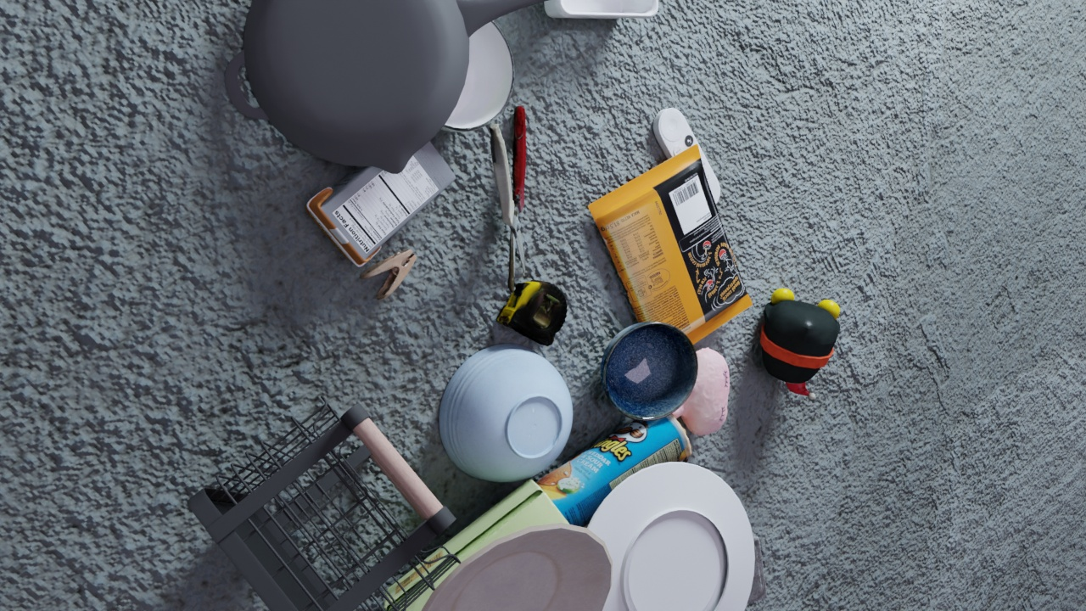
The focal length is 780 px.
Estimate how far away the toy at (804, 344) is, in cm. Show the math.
Opposite edges: (827, 299), (799, 395)
Actual size ≈ 13.0 cm
Apparent size = √((827 - 799)² + (395 - 299)²) = 100 px
Depth = focal length · actual size / apparent size = 780 · 13.0 / 100 = 101.4 cm
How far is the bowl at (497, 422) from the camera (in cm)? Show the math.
Opposite edges: (505, 345), (505, 482)
Actual size ≈ 14.4 cm
Apparent size = 482 - 345 = 137 px
Depth = focal length · actual size / apparent size = 780 · 14.4 / 137 = 82.0 cm
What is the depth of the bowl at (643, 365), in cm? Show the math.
Opposite edges: (649, 322), (649, 420)
Actual size ≈ 11.4 cm
Apparent size = 420 - 322 = 98 px
Depth = focal length · actual size / apparent size = 780 · 11.4 / 98 = 90.7 cm
